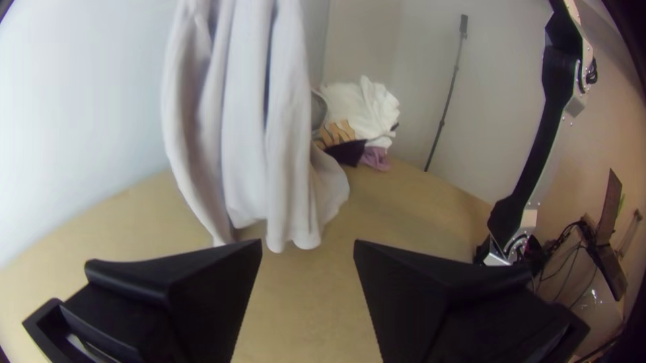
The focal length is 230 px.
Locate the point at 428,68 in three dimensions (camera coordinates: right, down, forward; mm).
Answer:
(671, -647, 1036)

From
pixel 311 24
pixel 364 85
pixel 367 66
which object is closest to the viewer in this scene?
pixel 364 85

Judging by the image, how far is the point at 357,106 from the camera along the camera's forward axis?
0.555 m

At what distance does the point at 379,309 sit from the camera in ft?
0.251

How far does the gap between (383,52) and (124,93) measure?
129.0cm

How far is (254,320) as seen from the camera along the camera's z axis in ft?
0.805

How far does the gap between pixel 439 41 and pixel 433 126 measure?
49.9cm

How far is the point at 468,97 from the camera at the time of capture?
3.111ft

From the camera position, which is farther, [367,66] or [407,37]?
[367,66]

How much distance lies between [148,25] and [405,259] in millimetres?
646

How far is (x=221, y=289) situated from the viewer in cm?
6.4

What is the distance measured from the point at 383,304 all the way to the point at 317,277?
0.818 ft

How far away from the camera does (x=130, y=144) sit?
0.465m

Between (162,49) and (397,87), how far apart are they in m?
1.206

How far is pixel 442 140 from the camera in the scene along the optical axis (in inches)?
45.46

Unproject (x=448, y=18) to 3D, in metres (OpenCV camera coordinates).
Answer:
(0.758, -0.897, 0.820)

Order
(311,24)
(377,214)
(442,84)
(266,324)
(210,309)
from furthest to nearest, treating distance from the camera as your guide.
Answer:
(442,84) > (311,24) > (377,214) > (266,324) > (210,309)

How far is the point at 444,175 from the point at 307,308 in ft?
4.258

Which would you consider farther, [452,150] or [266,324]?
[452,150]

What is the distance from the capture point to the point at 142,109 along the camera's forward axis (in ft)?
1.494

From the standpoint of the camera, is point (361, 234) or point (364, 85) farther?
point (364, 85)

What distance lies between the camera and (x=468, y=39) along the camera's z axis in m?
0.806

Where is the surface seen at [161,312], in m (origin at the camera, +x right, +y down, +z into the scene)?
(-0.032, 0.028, 0.038)
